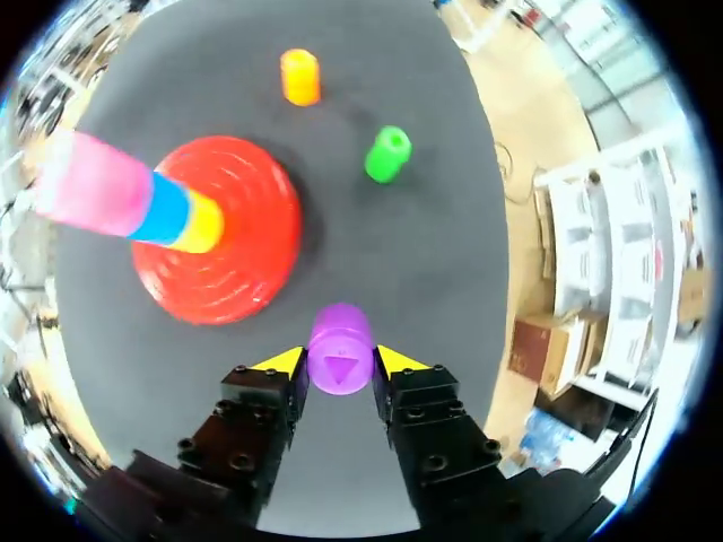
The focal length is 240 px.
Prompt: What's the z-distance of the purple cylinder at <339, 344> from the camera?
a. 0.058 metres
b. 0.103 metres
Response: b

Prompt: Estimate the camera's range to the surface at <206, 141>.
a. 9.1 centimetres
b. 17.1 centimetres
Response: b

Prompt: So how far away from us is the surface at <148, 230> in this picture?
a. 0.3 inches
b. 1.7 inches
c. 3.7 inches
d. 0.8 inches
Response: c

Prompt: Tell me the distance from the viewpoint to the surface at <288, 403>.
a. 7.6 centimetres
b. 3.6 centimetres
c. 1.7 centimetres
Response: a

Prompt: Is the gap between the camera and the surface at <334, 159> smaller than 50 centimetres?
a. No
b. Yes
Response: b

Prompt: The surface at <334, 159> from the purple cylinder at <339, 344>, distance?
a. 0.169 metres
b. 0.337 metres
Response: a

